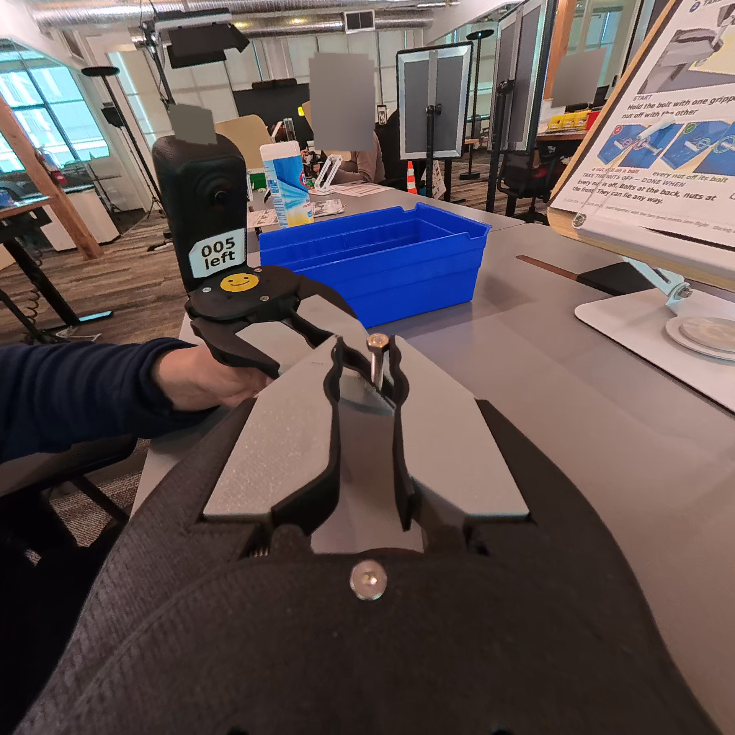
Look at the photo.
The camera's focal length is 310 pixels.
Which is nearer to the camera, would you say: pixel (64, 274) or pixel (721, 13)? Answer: Pixel (721, 13)
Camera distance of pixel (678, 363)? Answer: 296 mm
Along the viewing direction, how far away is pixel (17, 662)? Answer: 235 mm
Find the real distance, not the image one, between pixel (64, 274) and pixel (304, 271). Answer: 5048 mm
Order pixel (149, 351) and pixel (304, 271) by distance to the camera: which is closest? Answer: Pixel (149, 351)
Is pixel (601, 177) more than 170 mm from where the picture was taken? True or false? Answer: True
